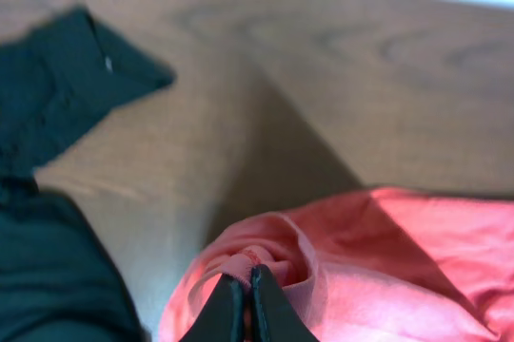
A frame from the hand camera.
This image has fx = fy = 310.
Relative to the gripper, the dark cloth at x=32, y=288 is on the left.
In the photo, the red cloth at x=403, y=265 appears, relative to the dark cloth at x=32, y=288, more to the right.
